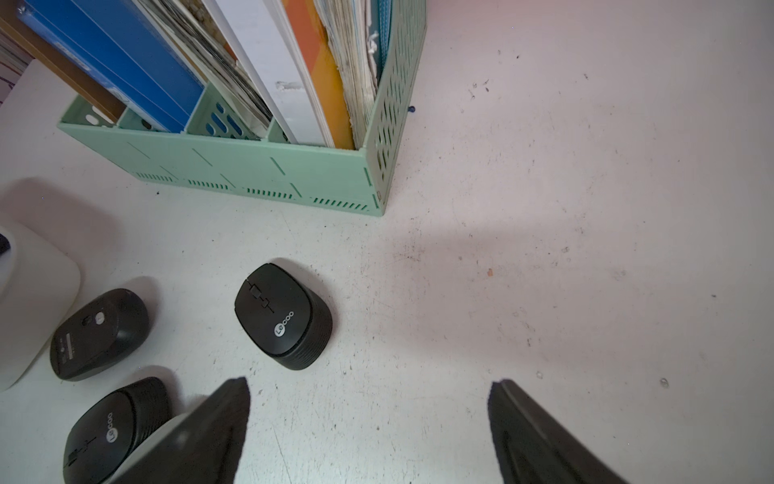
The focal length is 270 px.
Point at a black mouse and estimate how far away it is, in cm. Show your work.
Position in the image: (283, 315)
Edge pixels: (241, 286), (323, 348)
Span in pixels = sqrt((323 - 241)^2 + (348 - 286)^2) = 103 px
Real span ≈ 9.2 cm
Depth = focal length * real span / span in pixels = 270 * 9.2 / 103 = 24.1 cm
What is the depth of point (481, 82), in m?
0.304
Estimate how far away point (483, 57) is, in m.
0.316
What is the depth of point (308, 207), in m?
0.288
